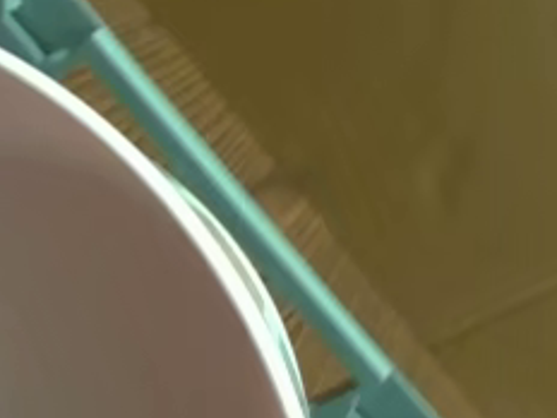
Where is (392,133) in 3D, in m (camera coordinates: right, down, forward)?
(0.073, -0.048, 0.491)

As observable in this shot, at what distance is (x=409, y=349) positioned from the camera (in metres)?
0.528

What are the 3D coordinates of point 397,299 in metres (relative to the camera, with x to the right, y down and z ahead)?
(0.083, 0.062, 0.538)

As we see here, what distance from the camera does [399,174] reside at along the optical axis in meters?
0.500

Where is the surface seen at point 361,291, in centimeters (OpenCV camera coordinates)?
(5.6, 5.5, 52.2)

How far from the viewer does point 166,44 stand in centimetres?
49.8

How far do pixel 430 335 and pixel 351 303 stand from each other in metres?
0.073

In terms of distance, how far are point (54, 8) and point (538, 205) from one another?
32.7 centimetres

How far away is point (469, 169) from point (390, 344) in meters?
0.127

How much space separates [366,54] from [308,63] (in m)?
0.038

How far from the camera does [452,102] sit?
18.53 inches

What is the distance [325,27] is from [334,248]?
14.7 cm

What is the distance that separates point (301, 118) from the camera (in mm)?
506

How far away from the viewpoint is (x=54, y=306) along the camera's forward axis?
0.138 m

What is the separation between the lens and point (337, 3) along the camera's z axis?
46.9 centimetres

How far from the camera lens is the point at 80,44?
0.266 metres

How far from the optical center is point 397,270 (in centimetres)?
52.8
